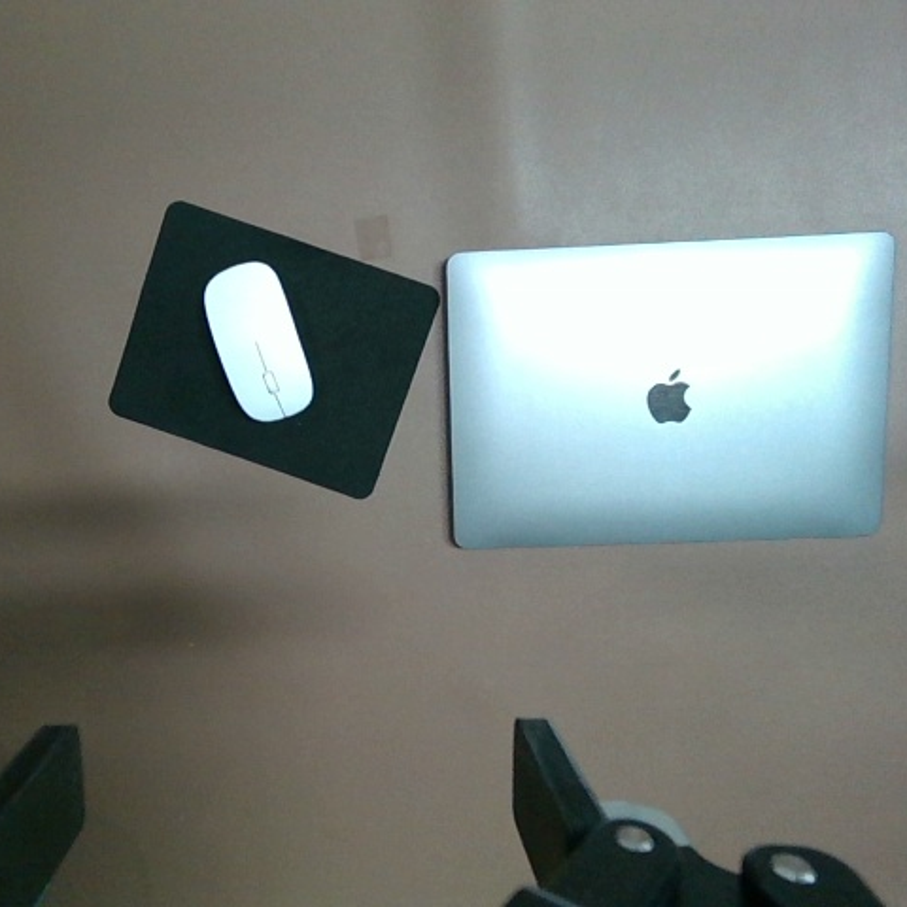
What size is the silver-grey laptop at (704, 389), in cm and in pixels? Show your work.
Physical size ≈ 30.2 cm
Endpoints: (450, 398), (887, 383)
Apparent size = √((887 − 450)² + (398 − 383)²) = 437 px
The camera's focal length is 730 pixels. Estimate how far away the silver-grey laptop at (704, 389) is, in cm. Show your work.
Depth = focal length × physical size / apparent size = 730 × 30.2 / 437 = 50.4 cm
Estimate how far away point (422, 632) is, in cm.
55.1
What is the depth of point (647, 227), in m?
0.503
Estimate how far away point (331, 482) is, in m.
0.540
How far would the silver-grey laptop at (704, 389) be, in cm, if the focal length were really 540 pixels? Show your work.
Depth = focal length × physical size / apparent size = 540 × 30.2 / 437 = 37.3 cm
